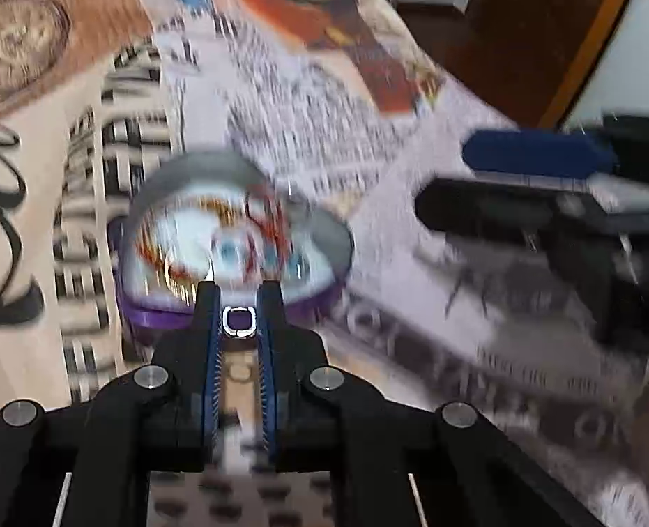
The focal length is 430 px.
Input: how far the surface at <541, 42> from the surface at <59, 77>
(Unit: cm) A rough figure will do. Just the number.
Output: 193
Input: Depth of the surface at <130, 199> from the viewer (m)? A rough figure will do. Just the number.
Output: 0.21
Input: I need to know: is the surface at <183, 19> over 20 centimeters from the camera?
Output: yes
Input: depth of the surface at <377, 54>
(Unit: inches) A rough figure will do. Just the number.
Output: 14
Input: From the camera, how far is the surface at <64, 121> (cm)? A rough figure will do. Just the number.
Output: 24
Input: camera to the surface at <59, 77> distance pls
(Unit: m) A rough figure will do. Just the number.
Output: 0.34
